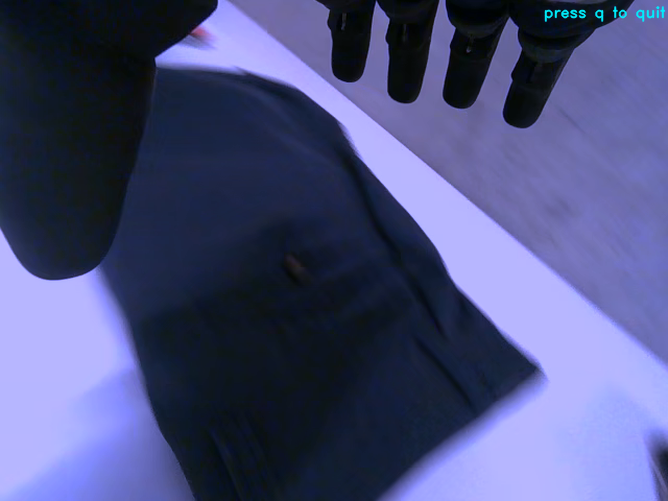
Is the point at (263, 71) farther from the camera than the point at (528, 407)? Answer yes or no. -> Yes
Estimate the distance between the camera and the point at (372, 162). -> Around 555 millimeters
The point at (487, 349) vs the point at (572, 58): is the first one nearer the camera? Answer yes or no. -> Yes
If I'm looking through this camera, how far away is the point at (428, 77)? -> Around 625 millimeters
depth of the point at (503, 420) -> Around 374 millimeters
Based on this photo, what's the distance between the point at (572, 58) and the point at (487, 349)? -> Around 383 millimeters
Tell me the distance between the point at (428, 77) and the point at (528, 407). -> Around 476 millimeters
